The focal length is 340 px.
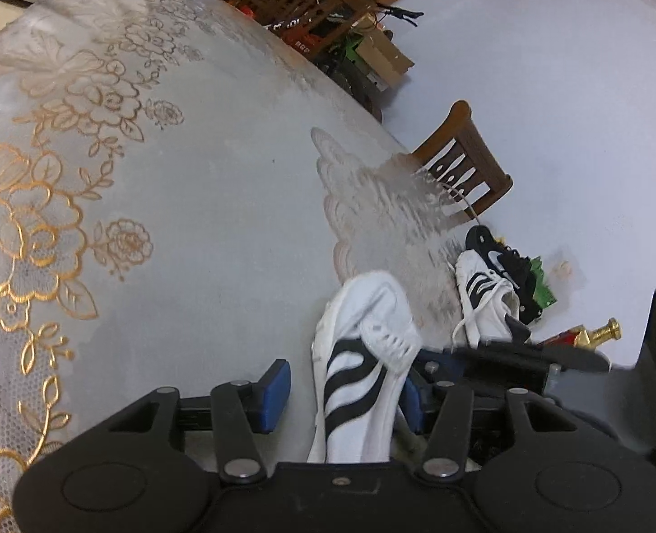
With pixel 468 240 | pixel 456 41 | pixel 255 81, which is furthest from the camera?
pixel 456 41

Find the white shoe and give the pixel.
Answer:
(361, 355)

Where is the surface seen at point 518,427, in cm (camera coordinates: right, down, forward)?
(4.6, 3.9, 6.6)

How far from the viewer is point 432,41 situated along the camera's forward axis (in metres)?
1.741

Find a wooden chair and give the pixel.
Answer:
(465, 161)

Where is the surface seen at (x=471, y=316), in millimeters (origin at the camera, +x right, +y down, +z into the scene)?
(208, 71, 452)

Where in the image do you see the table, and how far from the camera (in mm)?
[207,215], 192 mm

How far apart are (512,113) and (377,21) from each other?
3.875ft

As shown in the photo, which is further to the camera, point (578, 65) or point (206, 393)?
point (578, 65)

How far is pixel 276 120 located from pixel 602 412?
1.153 ft

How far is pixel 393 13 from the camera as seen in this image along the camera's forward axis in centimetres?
116.7

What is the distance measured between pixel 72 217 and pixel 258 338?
0.383ft

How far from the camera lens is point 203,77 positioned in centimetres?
25.8

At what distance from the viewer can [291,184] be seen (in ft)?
0.921

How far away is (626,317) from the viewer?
756 mm

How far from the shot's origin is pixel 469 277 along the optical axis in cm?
50.6

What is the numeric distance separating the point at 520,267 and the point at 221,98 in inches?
23.31

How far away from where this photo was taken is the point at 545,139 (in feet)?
3.677

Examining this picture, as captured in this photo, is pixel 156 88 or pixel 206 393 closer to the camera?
pixel 206 393

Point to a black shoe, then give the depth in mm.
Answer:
(496,255), 643 mm

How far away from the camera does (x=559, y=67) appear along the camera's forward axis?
1119mm
